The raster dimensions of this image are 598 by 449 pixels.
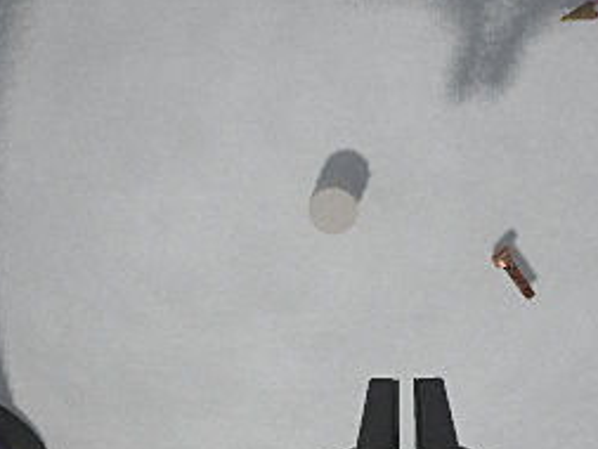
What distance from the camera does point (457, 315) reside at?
0.728ft

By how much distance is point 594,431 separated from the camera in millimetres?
251

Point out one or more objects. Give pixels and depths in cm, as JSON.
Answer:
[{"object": "bolt", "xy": [511, 270], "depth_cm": 20.0}, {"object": "cap", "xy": [334, 206], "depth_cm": 19.1}]

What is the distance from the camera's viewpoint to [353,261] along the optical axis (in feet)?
0.71

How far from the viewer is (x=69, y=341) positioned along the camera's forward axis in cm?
26.1

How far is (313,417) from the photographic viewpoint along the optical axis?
259mm

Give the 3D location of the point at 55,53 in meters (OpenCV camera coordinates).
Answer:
(-0.128, -0.081, 0.195)

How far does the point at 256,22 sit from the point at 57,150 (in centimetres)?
12.4

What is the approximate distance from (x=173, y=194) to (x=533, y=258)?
183mm

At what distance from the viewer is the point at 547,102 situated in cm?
17.6

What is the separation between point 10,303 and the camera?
25.8 cm

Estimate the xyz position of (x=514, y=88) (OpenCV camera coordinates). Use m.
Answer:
(0.094, -0.061, 0.176)

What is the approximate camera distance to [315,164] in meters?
0.20
